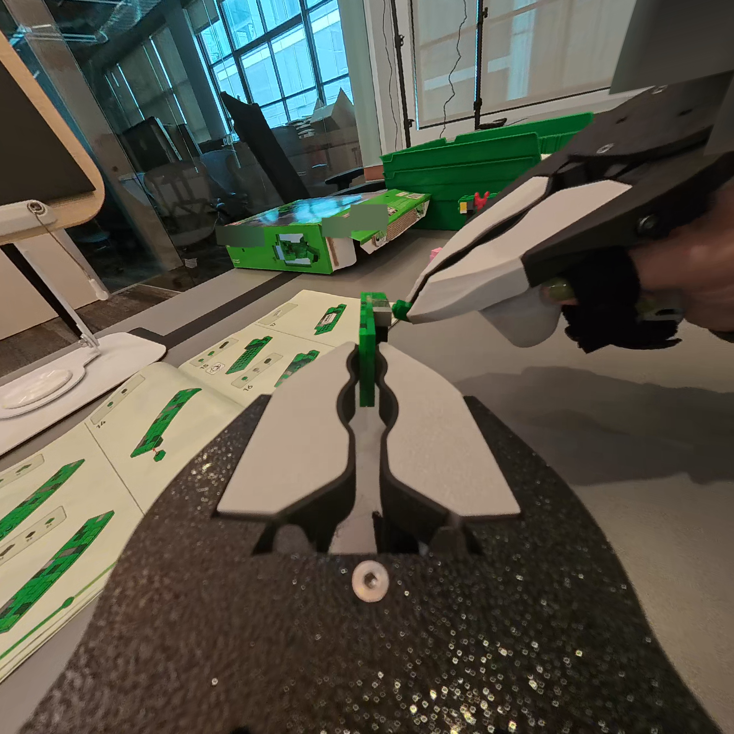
The camera sees the surface at [418, 137] at a depth of 386.1 centimeters.
The camera sees the surface at [406, 335] at a depth of 31.2 centimeters.
The camera sees the surface at [27, 582] at a depth of 17.4 centimeters.
The camera sees the surface at [627, 150] at a depth of 11.6 centimeters.
The camera sees the surface at [488, 21] at a depth of 298.9 centimeters.
